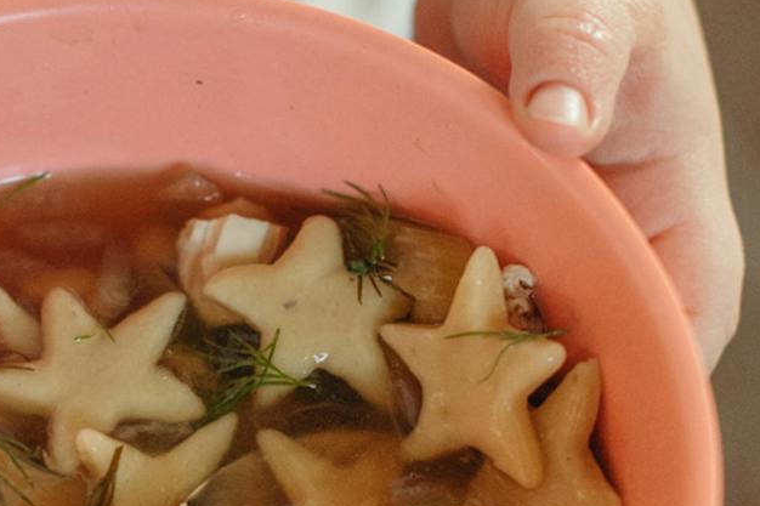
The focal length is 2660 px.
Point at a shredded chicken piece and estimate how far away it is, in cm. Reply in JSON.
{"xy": [223, 253], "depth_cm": 40.5}
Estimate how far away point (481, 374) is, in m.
0.39
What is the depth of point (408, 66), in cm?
38.2
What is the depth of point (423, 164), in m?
0.40
